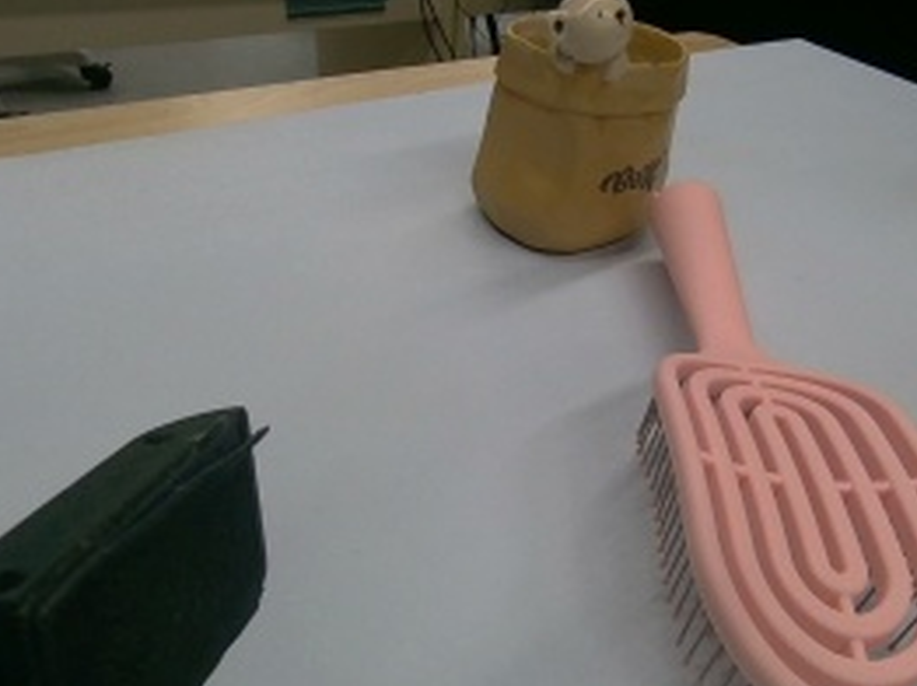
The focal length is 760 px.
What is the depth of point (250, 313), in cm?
26.2
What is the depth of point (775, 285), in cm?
32.7
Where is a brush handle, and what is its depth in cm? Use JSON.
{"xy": [687, 222], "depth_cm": 28.9}
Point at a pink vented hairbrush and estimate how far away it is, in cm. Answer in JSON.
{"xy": [838, 610], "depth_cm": 16.3}
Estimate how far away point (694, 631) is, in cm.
18.3
